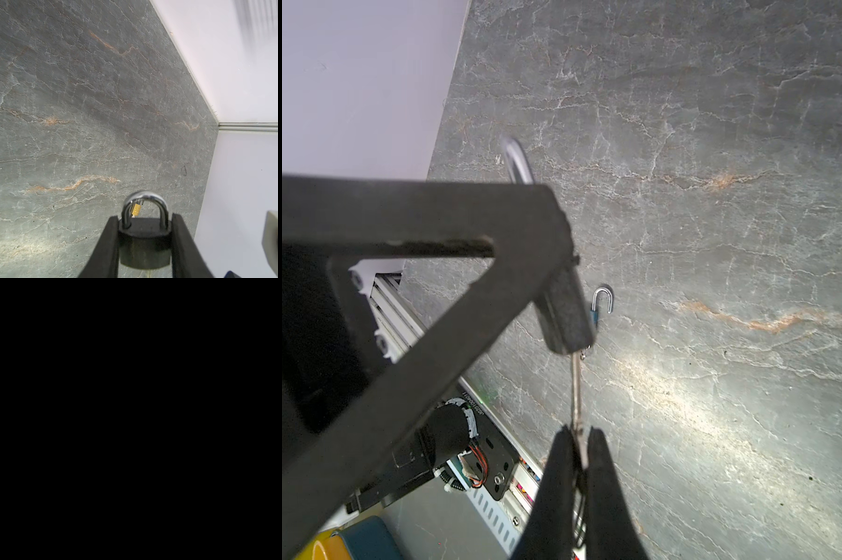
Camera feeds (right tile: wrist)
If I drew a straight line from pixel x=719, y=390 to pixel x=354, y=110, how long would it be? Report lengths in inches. 21.6 inches
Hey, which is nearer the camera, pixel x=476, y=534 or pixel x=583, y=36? Pixel x=583, y=36
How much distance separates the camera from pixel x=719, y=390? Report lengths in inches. 10.2 inches
